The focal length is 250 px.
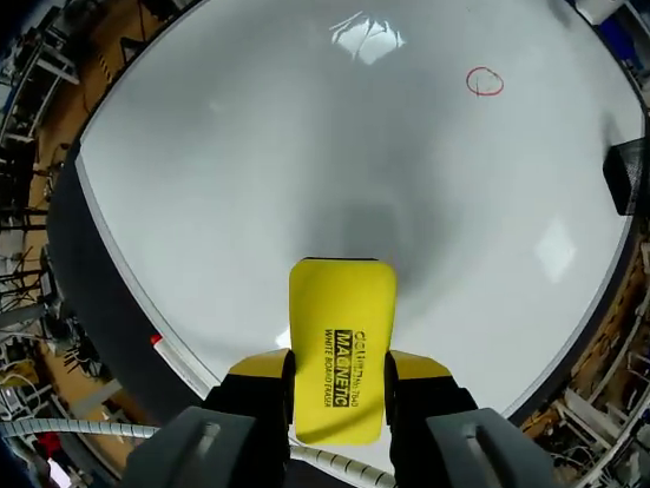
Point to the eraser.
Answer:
[340,348]

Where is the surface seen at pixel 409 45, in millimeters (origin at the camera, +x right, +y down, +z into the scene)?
(69, -170, 153)

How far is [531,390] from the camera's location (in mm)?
157

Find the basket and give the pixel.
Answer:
[641, 175]

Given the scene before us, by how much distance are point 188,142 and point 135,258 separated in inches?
4.52

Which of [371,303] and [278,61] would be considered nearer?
[371,303]

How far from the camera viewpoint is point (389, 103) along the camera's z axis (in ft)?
0.52

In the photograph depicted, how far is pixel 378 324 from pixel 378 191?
3.60 inches

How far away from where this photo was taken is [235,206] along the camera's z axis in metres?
0.17

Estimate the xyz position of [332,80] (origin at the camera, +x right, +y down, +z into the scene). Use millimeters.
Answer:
(4, -124, 160)

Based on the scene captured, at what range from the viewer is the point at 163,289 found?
0.584 feet

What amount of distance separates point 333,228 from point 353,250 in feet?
0.07

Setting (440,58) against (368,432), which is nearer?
(368,432)

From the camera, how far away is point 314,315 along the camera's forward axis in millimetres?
108

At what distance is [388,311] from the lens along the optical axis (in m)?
0.10

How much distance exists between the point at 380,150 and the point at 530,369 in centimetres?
24.7

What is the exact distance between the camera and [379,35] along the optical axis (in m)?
0.15

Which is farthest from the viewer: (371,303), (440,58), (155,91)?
(155,91)

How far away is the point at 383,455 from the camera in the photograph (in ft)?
0.56
